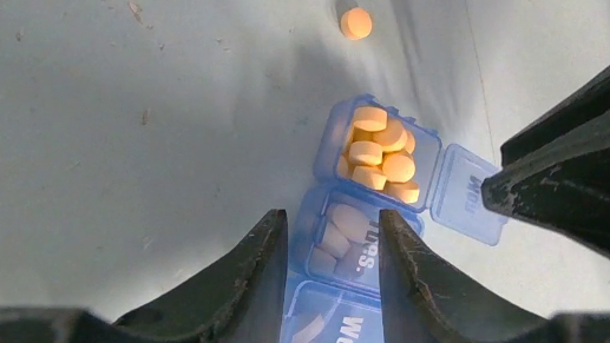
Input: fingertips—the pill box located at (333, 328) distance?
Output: 2.9cm.
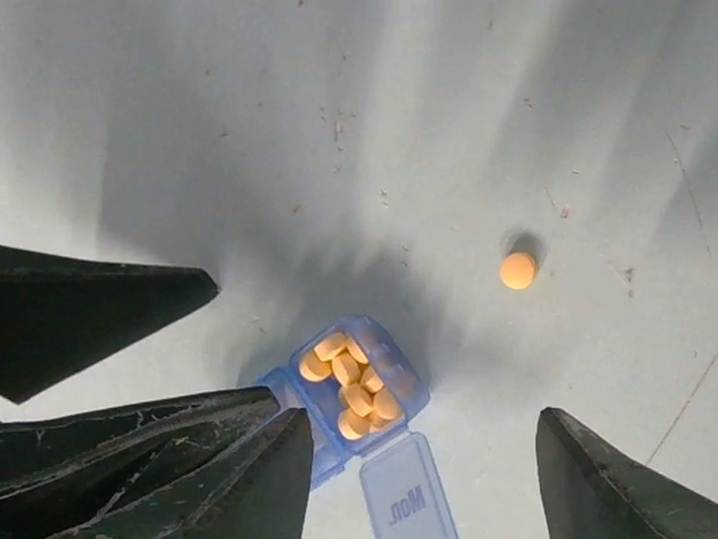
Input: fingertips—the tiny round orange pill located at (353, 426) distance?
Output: 5.5cm.
